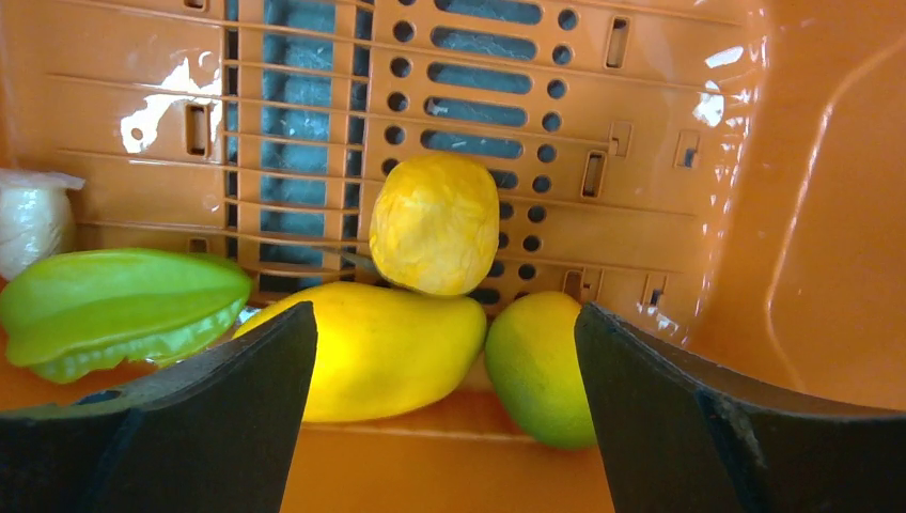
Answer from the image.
Is the breadth of the wrinkled yellow-orange round fruit near x=435, y=216 smaller than 5 inches?
Answer: Yes.
How far away does the wrinkled yellow-orange round fruit near x=435, y=216 sit from the point where this was shot?
Answer: 7.4 inches.
camera to the green fruit near x=530, y=347 distance pls
Answer: 7.7 inches.
